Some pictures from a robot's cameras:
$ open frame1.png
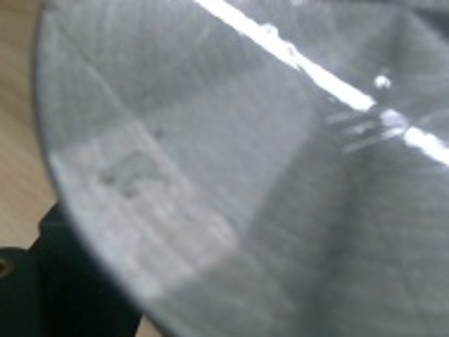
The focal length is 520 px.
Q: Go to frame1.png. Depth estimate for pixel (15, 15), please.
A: Approx. 31.7cm
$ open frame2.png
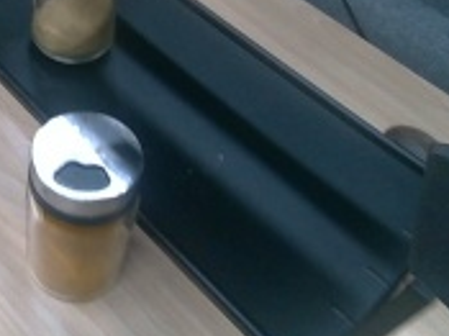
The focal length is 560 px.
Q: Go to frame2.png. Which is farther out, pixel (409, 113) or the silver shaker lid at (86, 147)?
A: Pixel (409, 113)
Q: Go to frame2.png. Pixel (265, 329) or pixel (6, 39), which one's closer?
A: Pixel (265, 329)
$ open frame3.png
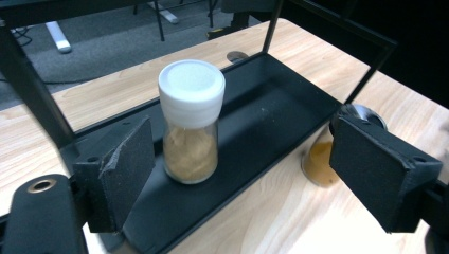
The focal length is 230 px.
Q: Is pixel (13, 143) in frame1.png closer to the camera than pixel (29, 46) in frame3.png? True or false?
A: True
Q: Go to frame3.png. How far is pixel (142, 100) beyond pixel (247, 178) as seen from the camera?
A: Approx. 8.6cm
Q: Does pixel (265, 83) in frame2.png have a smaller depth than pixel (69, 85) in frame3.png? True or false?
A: True
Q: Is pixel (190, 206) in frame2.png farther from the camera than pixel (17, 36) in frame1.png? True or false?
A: True
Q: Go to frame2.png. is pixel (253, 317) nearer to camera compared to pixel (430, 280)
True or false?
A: False
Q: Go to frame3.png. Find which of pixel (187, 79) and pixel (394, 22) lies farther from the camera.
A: Pixel (394, 22)
